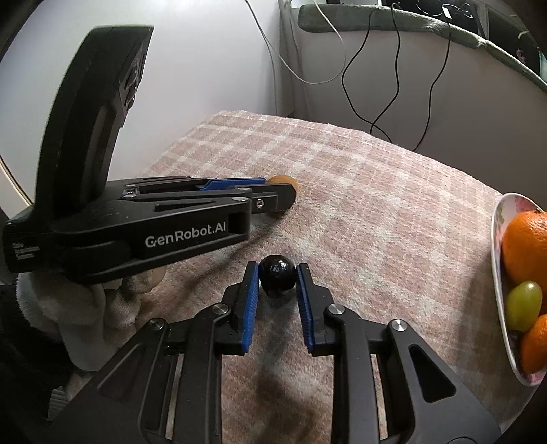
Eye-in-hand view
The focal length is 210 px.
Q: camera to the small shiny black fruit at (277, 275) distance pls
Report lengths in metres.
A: Roughly 0.111 metres.
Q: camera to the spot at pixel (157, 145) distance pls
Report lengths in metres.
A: Roughly 0.283 metres.
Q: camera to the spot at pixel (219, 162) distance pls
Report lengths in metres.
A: Roughly 0.228 metres.
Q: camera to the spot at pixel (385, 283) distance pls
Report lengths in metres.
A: Roughly 0.120 metres.
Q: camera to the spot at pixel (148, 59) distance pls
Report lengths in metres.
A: Roughly 0.201 metres.
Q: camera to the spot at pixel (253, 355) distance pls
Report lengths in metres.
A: Roughly 0.105 metres.
